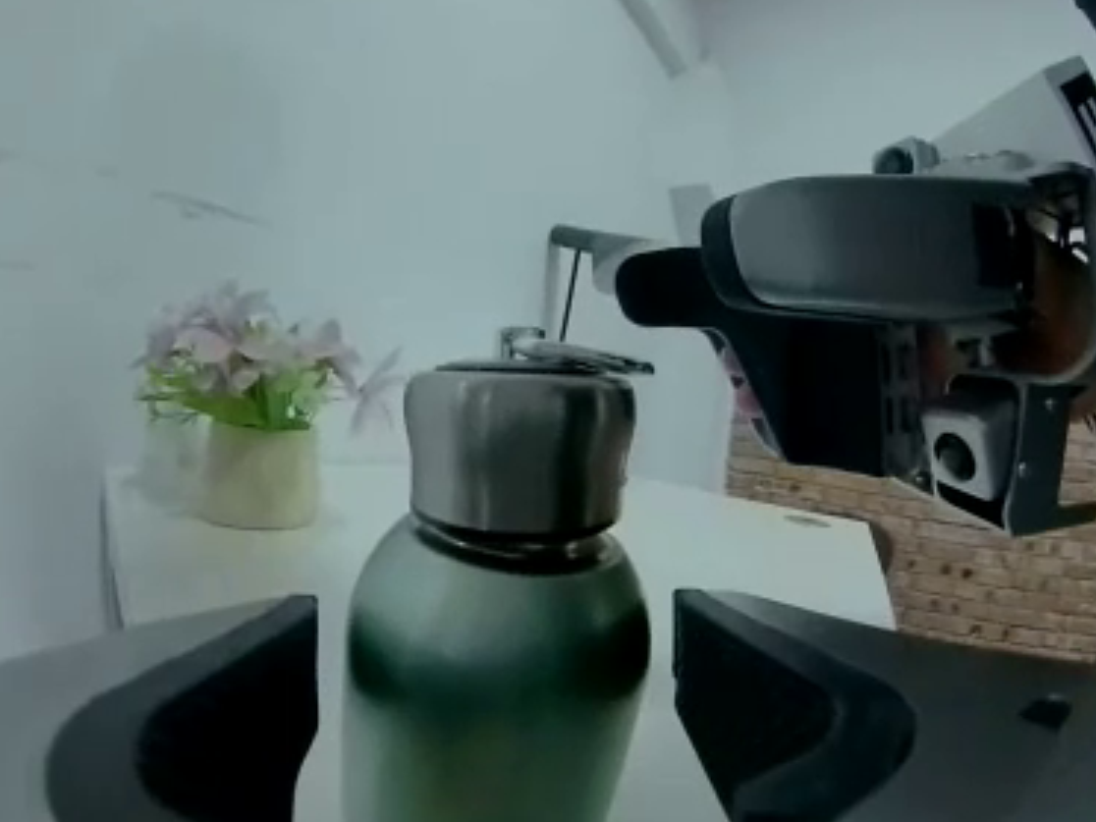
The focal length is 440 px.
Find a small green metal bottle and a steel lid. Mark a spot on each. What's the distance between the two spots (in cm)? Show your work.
Small green metal bottle: at (490, 708), depth ≈ 6.6 cm
Steel lid: at (517, 449), depth ≈ 7.6 cm
Gap across the image ≈ 4.5 cm
Depth gap = 7.6 - 6.6 = 1.0 cm
Distance = sqrt(gap across the image^2 + depth gap^2) = sqrt(4.5^2 + 1.0^2) = 4.6 cm
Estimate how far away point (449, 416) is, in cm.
7.9
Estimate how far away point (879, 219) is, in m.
0.06
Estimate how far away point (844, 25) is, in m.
1.22
